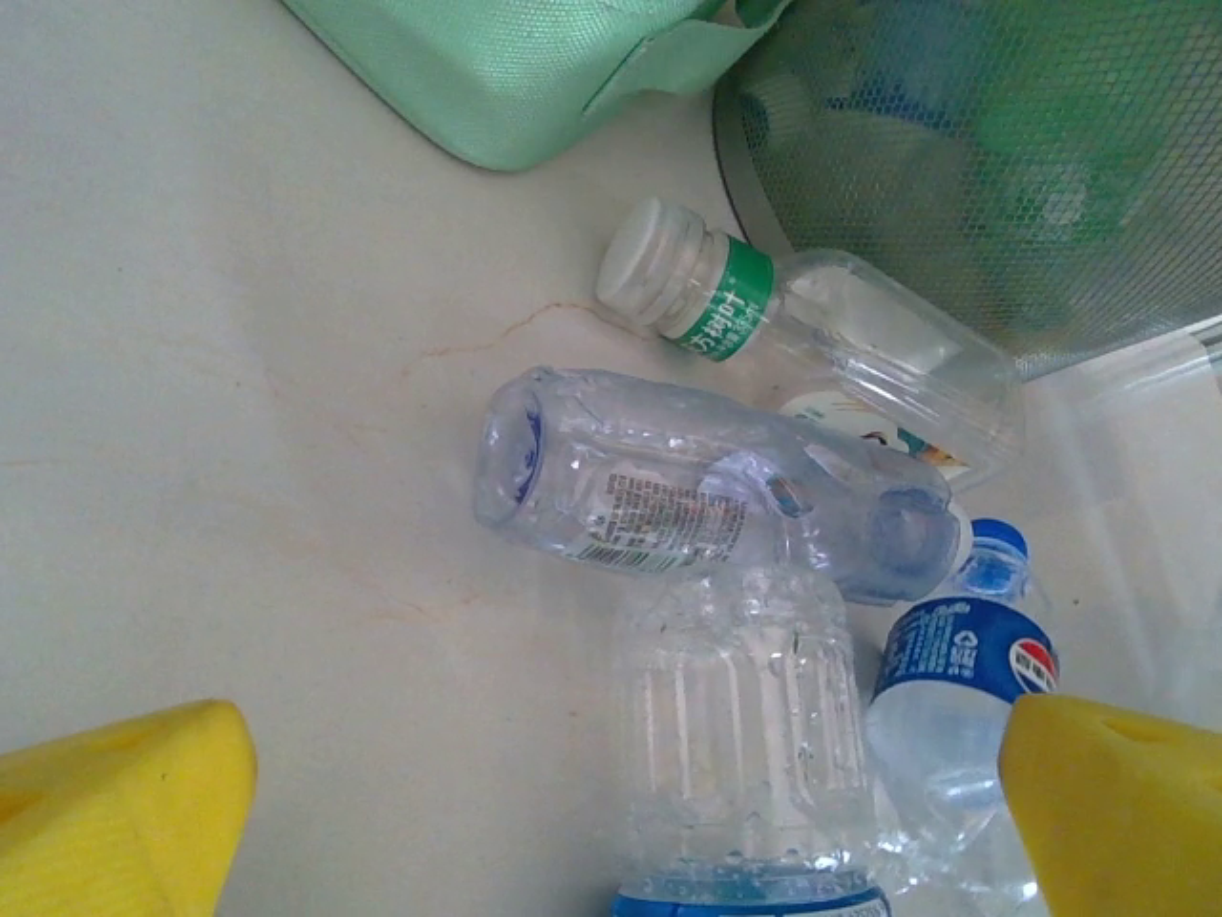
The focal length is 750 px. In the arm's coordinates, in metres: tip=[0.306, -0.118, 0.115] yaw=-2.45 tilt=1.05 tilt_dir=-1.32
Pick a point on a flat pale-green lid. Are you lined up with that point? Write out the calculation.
Flat pale-green lid: at (535, 77)
Going straight down, the gripper lands at: (357, 773)
Offset right in the picture ≈ 0.010 m
Offset up in the picture ≈ 0.186 m
Picture right, in the arm's axes = (cos(yaw), sin(yaw)) = (cos(-2.45), sin(-2.45)) = (-0.770, -0.638)
Picture up, in the arm's axes = (-sin(yaw), cos(yaw)) = (0.638, -0.770)
Move = offset right × picture right + offset up × picture up = 0.010 × (-0.770, -0.638) + 0.186 × (0.638, -0.770) = (0.111, -0.150) m
New position = tip + move = (0.306, -0.118) + (0.111, -0.150) = (0.417, -0.268) m
Length of the move = √(0.111² + (-0.150)²) = 0.187 m
Lined up (within 0.02 m)? 0.187 ≥ 0.02, so no
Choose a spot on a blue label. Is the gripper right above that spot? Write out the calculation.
Blue label: at (955, 669)
Going straight down, the gripper lands at: (357, 773)
Offset right in the picture ≈ 0.164 m
Offset up in the picture ≈ 0.032 m
Picture right, in the arm's axes = (cos(yaw), sin(yaw)) = (cos(-2.45), sin(-2.45)) = (-0.770, -0.638)
Picture up, in the arm's axes = (-sin(yaw), cos(yaw)) = (0.638, -0.770)
Move = offset right × picture right + offset up × picture up = 0.164 × (-0.770, -0.638) + 0.032 × (0.638, -0.770) = (-0.106, -0.129) m
New position = tip + move = (0.306, -0.118) + (-0.106, -0.129) = (0.200, -0.247) m
Length of the move = √((-0.106)² + (-0.129)²) = 0.167 m
Lined up (within 0.02 m)? 0.167 ≥ 0.02, so no
